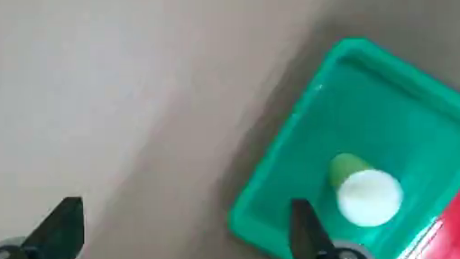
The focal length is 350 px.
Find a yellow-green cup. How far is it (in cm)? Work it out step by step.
Position in the image: (361, 191)
Opposite edges: (346, 219), (374, 168)
Size in the image = √((374 - 346)² + (219 - 168)²) = 58 px
Actual size ≈ 6.8 cm
Depth = focal length · actual size / size in the image = 350 · 6.8 / 58 = 41.0 cm
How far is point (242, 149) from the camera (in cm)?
48.8
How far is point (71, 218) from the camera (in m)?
0.130
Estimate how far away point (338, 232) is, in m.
0.494
